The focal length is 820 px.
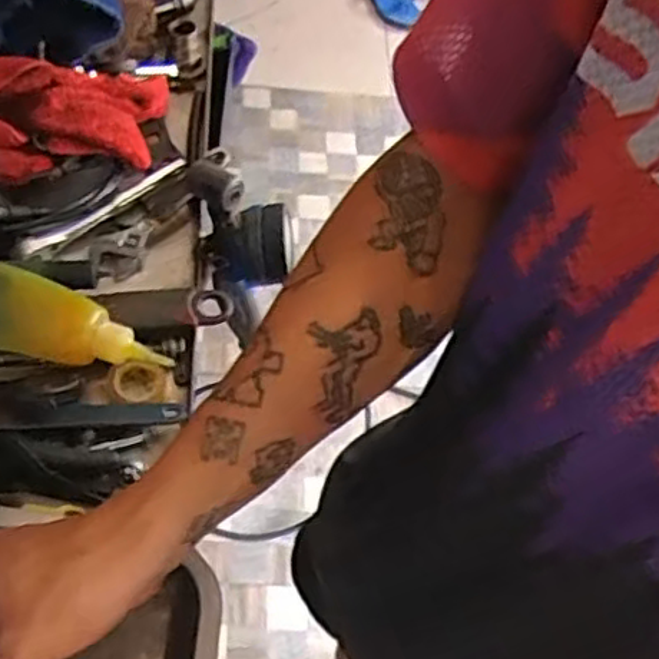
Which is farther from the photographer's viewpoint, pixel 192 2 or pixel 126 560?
pixel 192 2

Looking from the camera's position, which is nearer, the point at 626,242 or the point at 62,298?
the point at 626,242

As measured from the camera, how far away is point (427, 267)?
0.41 meters

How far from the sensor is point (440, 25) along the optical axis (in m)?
0.41

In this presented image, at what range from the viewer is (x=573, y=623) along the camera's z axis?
36.6cm

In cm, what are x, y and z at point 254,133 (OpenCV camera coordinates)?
(-19.1, -47.1, 199.7)

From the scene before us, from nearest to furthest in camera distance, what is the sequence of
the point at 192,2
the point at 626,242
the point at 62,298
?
the point at 626,242 < the point at 62,298 < the point at 192,2

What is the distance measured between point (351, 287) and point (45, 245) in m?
0.30

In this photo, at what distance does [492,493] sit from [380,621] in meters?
0.16

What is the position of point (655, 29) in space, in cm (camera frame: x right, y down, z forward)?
(10.0, -9.6, 29.1)

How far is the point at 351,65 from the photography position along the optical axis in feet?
7.15

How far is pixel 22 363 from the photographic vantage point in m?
0.55

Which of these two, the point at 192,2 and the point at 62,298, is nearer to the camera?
the point at 62,298

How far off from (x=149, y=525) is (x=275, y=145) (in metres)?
1.69

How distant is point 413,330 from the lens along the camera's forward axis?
1.369 ft

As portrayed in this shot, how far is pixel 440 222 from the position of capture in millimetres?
414

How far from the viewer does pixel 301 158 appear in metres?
1.94

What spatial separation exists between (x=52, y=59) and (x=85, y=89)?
0.151 feet

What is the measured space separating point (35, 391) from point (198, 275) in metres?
0.18

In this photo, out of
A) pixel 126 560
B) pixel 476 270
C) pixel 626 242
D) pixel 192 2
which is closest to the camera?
pixel 626 242

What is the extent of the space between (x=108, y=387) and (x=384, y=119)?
5.290 feet

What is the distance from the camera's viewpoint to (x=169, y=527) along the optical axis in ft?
1.23

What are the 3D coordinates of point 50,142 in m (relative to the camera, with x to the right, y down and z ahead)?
(-0.219, -0.147, 0.618)
